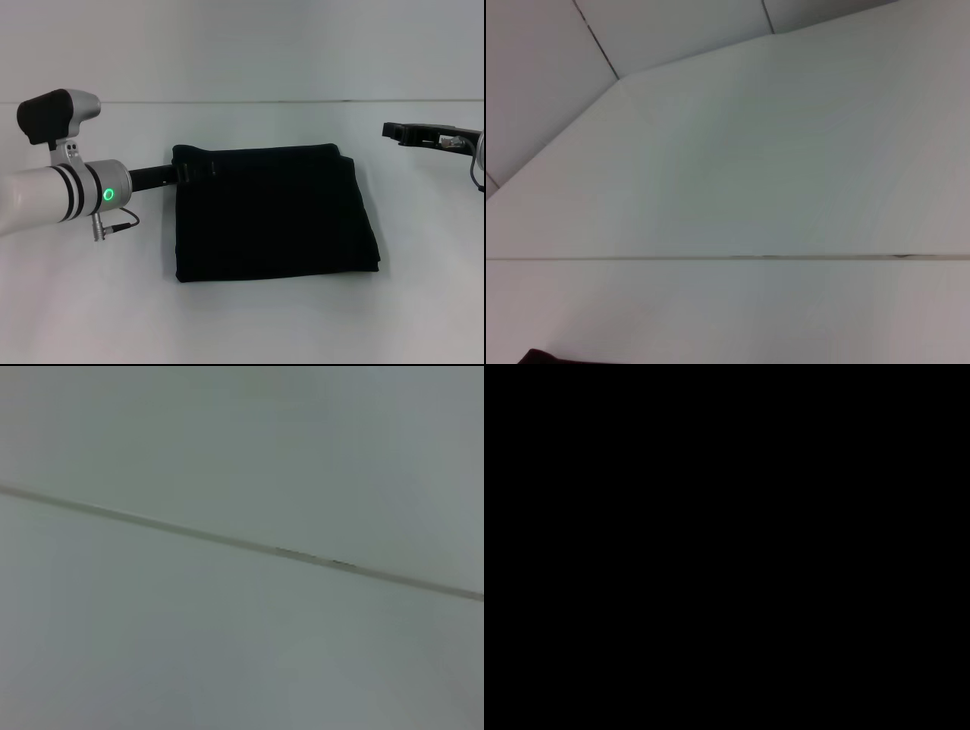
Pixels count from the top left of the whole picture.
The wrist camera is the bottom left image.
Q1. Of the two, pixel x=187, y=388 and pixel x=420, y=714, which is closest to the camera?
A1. pixel x=420, y=714

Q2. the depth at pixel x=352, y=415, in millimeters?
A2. roughly 529 mm

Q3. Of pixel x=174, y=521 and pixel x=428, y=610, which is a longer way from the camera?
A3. pixel x=428, y=610

